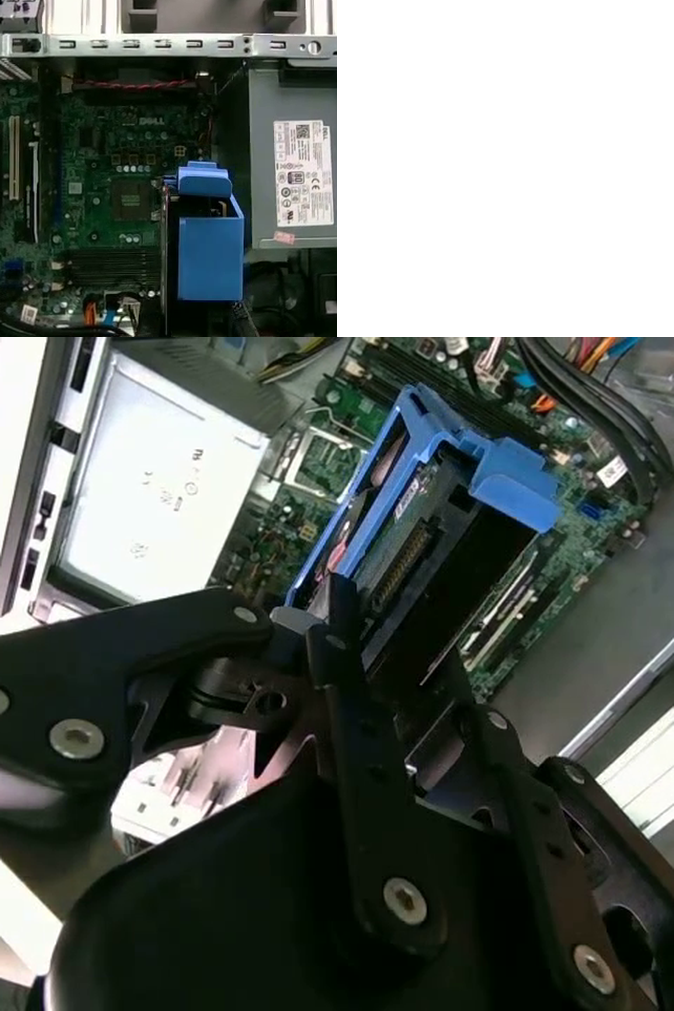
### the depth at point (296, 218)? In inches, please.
12.0 inches.

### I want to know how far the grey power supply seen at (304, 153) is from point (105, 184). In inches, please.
8.4 inches.

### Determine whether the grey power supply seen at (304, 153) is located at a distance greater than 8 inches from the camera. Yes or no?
Yes.

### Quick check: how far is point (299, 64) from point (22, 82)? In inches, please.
11.3 inches.

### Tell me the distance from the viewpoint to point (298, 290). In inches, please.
17.9 inches.

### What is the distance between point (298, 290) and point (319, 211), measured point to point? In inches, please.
7.2 inches.

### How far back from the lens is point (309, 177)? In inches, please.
12.0 inches.

